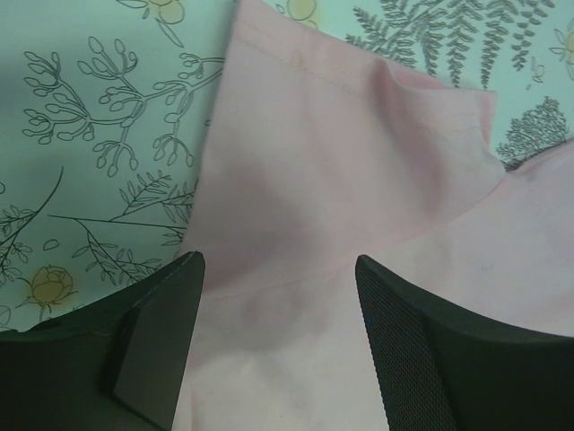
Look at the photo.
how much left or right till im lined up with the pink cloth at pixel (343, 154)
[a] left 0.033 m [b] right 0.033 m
b
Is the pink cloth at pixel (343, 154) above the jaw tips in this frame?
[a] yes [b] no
a
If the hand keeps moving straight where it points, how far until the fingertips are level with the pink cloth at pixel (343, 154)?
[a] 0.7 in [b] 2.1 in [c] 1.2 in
b
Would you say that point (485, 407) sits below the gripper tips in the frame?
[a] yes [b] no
a
